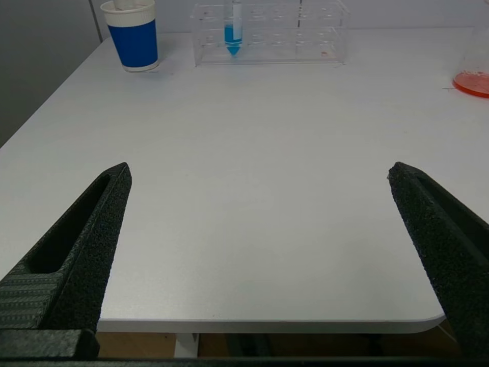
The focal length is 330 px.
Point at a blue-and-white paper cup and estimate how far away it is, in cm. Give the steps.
Pixel: (130, 23)
Opposite edges: (112, 37), (155, 34)
Span in the image = sqrt((155 - 112)^2 + (37 - 34)^2) = 43 px
True span ≈ 6.5 cm
Depth = focal length * true span / span in the image = 330 * 6.5 / 43 = 49.9 cm
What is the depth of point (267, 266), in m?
0.242
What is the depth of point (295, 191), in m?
0.299
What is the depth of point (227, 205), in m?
0.290
